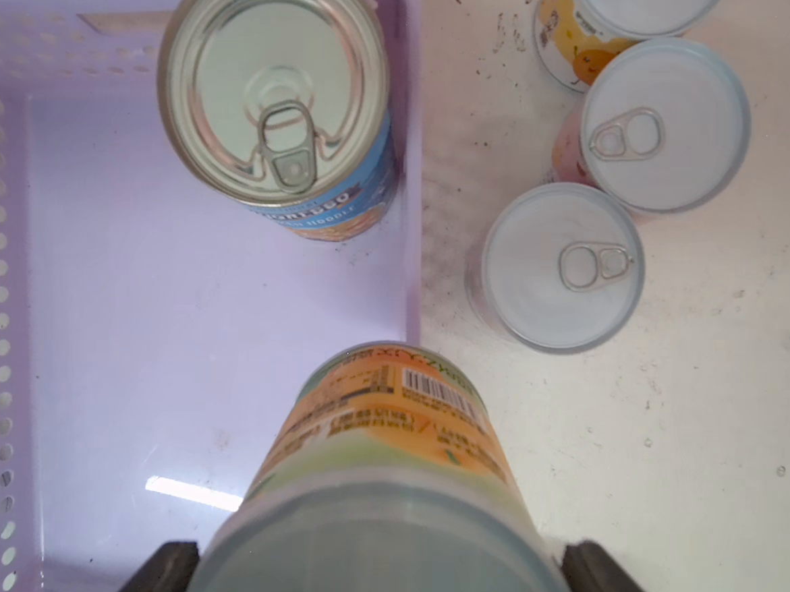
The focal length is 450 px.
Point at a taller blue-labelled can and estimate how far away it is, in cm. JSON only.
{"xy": [273, 58], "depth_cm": 17.0}
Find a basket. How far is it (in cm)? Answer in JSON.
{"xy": [102, 322], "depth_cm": 28.8}
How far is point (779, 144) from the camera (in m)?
0.27
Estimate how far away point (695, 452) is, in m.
0.27
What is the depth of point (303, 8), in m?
0.17
